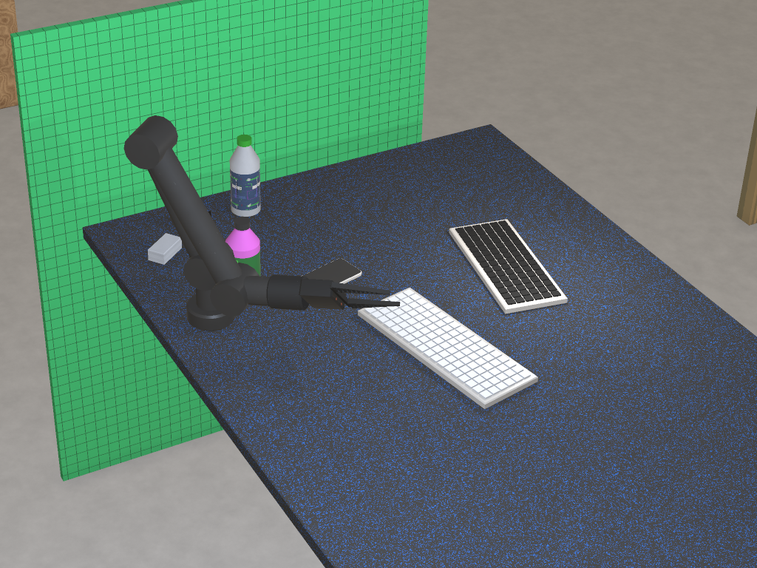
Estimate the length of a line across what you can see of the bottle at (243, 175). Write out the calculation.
True span ≈ 6.1 cm
Edge pixels: (230, 175), (259, 175)
Span in pixels = 259 - 230 = 29 px
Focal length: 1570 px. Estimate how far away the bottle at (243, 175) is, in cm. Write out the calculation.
Distance = focal length · true span / span in pixels = 1570 · 6.1 / 29 = 330.2 cm
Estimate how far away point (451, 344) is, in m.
2.893
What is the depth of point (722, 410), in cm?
278.1
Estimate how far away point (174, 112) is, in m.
3.571
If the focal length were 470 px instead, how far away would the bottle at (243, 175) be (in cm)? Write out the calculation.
Distance = focal length · true span / span in pixels = 470 · 6.1 / 29 = 98.9 cm
